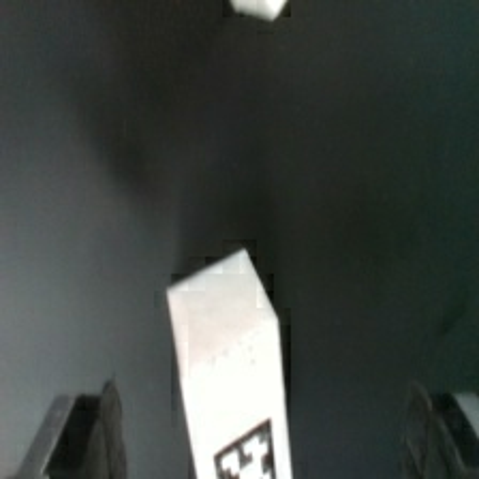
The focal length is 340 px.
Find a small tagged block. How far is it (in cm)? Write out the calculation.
Location: (223, 319)
Endpoints: (179, 377), (281, 362)
Span in pixels = √((281 − 179)² + (377 − 362)²) = 103 px
True span ≈ 3.2 cm
Distance from the camera = focal length × true span ÷ span in pixels = 340 × 3.2 ÷ 103 = 10.6 cm
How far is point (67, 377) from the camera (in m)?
0.12
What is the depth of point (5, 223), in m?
0.10
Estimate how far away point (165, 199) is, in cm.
11.5
